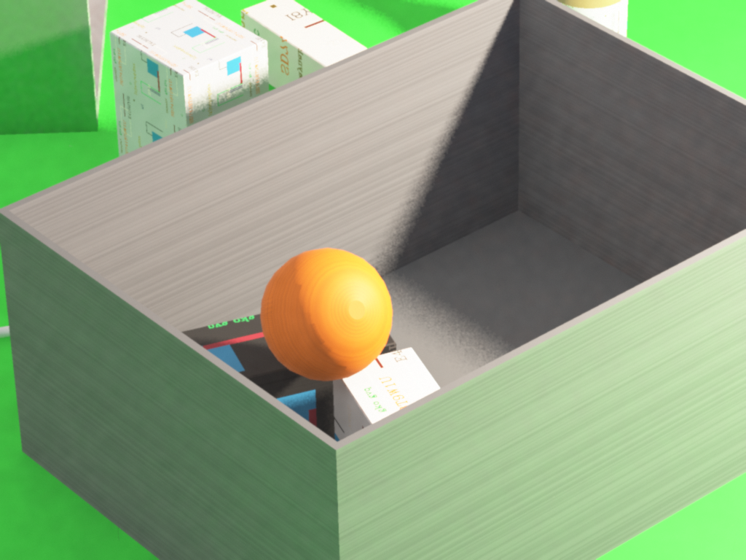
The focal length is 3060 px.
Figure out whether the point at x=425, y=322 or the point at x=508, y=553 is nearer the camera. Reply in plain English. The point at x=508, y=553 is nearer.
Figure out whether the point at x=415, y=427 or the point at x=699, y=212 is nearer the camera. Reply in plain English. The point at x=415, y=427 is nearer.
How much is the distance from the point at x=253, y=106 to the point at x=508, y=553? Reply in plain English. Looks like 33 centimeters.
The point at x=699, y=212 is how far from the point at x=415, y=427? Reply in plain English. ~38 centimeters
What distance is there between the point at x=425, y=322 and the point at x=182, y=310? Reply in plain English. Around 16 centimeters.
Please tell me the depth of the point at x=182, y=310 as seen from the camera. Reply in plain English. Its depth is about 185 centimeters.
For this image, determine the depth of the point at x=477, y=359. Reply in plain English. Looks like 189 centimeters.
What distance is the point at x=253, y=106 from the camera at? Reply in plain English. Depth: 182 centimeters.
